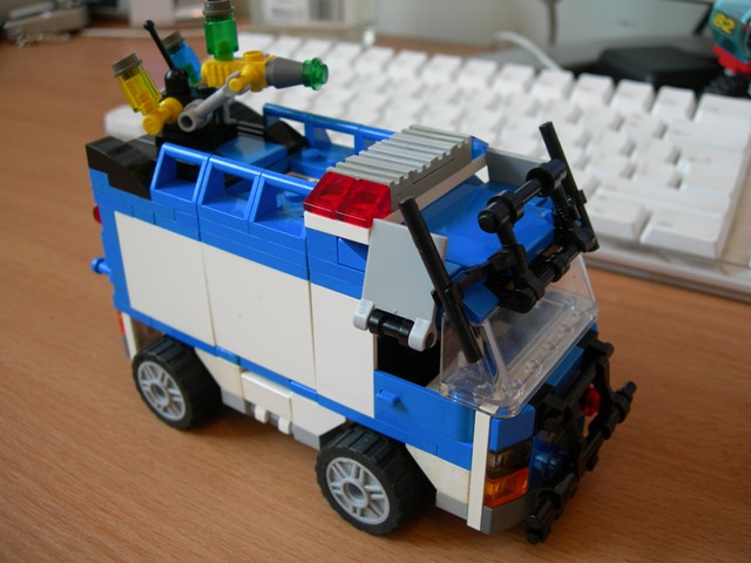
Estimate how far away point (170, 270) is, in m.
0.203
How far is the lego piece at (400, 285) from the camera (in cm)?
15.6
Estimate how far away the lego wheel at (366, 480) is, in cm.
18.8
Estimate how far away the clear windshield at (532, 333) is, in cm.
17.2
